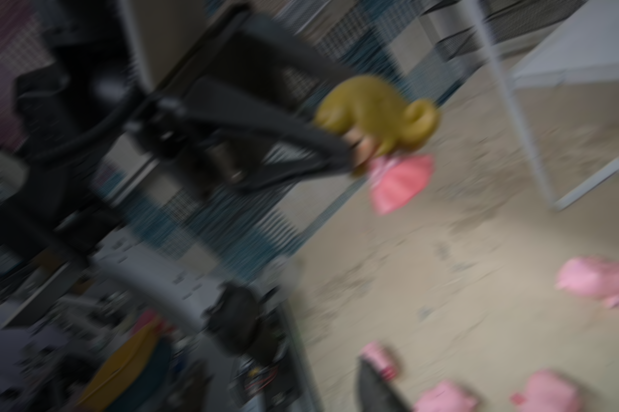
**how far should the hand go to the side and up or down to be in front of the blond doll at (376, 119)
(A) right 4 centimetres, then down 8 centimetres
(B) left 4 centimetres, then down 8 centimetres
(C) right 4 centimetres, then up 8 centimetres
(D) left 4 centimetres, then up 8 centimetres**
C

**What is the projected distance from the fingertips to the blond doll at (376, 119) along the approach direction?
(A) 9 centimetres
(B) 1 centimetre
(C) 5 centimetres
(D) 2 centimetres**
C

